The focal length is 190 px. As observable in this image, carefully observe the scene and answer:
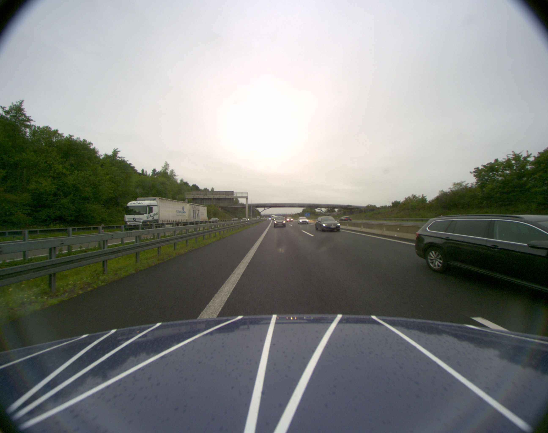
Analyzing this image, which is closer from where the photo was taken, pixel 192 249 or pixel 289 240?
pixel 192 249

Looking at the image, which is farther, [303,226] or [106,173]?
[106,173]

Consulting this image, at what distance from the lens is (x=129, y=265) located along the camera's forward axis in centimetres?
792

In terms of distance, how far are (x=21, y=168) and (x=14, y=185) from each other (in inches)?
192

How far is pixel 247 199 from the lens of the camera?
166ft

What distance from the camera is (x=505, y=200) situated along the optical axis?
2748 cm

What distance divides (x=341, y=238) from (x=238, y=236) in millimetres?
8914

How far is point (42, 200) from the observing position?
22126 mm

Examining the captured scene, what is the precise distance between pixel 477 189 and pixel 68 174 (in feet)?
201

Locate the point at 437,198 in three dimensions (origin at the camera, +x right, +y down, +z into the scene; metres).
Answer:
(32.64, -4.15, 38.65)

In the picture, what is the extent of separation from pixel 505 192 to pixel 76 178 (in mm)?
57516

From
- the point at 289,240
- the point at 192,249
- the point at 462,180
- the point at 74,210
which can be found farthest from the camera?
the point at 462,180

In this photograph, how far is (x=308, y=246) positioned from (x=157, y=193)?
42127mm

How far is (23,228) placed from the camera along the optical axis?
63.5ft

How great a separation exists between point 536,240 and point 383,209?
206 ft

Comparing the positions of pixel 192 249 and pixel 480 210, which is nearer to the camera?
pixel 192 249

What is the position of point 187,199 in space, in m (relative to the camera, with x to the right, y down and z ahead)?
(-22.97, -5.12, 50.39)

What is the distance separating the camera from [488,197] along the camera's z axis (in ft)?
98.0

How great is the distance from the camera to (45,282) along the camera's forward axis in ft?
12.9

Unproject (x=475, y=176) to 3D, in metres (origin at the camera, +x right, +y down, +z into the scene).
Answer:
(32.30, -6.71, 31.00)

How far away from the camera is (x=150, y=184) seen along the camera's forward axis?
42165mm

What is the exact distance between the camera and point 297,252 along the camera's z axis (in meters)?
8.80

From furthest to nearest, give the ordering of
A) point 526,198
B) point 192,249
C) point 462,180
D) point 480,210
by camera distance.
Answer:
point 462,180 > point 480,210 > point 526,198 > point 192,249
